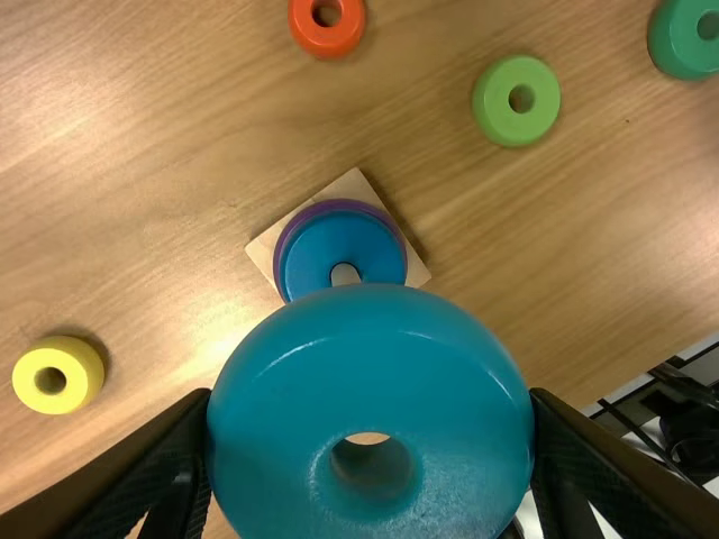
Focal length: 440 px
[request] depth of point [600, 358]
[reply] roughly 323 mm
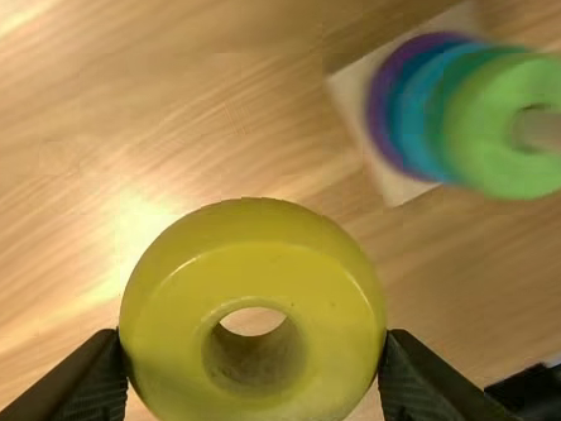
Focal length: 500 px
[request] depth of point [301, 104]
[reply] roughly 289 mm
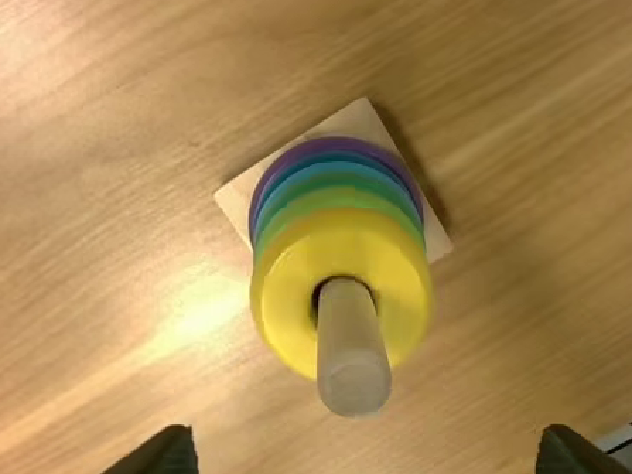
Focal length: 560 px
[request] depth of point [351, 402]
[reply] roughly 114 mm
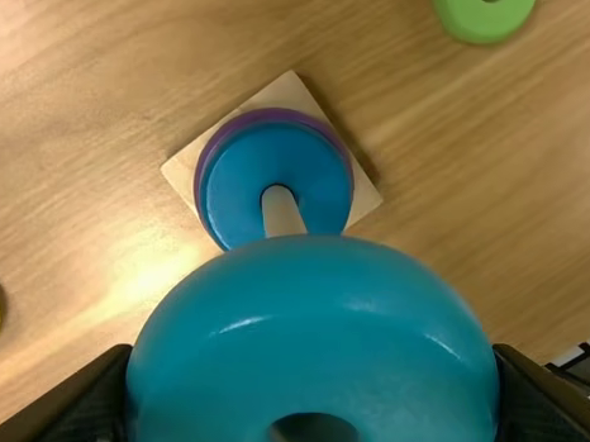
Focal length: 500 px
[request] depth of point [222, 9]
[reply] roughly 251 mm
